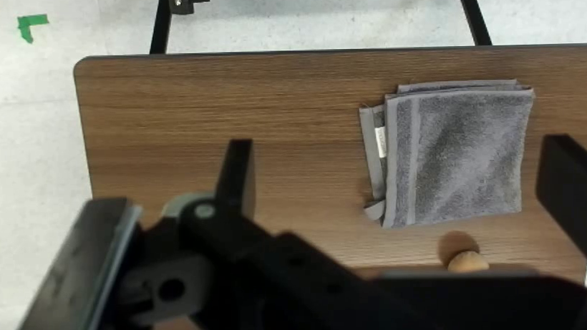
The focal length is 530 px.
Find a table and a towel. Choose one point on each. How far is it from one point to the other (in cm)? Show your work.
Table: at (303, 149), depth ≈ 63.1 cm
Towel: at (460, 156), depth ≈ 60.0 cm
Offset in the image plane ≈ 18.0 cm
Depth offset = 63.1 - 60.0 = 3.1 cm
Distance = √(offset in the image plane² + depth offset²) = √(18.0² + 3.1²) = 18.3 cm
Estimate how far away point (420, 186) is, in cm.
61.9
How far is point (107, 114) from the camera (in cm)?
60.9
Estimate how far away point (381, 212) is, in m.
0.64
